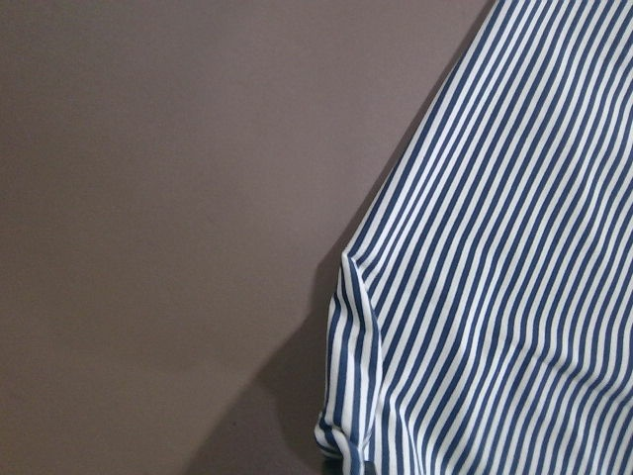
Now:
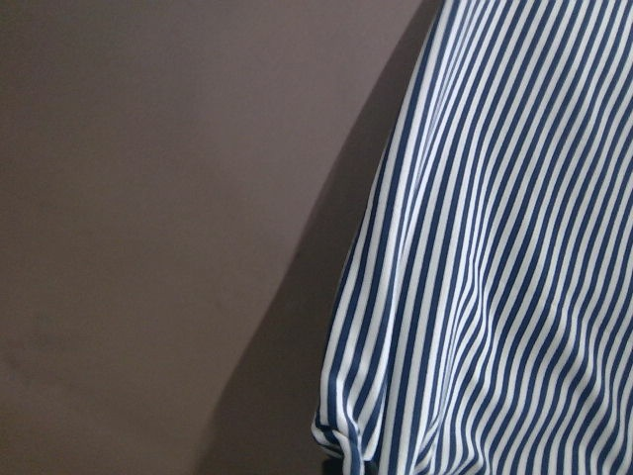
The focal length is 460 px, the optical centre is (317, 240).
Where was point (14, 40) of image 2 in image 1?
out of view
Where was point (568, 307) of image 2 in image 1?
[511, 464]
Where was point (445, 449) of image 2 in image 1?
out of view
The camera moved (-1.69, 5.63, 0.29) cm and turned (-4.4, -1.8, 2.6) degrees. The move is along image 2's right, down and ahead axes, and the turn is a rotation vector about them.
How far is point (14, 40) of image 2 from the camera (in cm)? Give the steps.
Same point in image 1: out of view, so can't triangulate
Estimated depth ≈ 19.8 cm
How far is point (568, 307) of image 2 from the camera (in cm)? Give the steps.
Same point in image 1: (511, 464)
Lens distortion: small
Without the rotation = (511, 464) rotated by (4.4, 1.8, -2.6) degrees = (531, 416)
Parallax in y = 416 - 307 = 109 px
Pixels from centre = 416 - 240 = 176 px
Depth = (focal length * move down - pixels from centre * move ahead) / parallax = (460 * 5.63 - 176 * 0.29) / 109 = (2589.8 - 51.04) / 109 = 2538.76 / 109 = 23.3 cm
